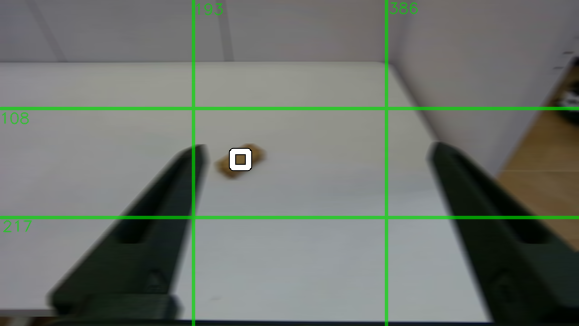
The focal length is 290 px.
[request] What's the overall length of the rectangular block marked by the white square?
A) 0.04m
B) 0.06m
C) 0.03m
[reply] B)
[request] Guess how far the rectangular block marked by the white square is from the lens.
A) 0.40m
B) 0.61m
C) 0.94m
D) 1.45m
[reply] A)
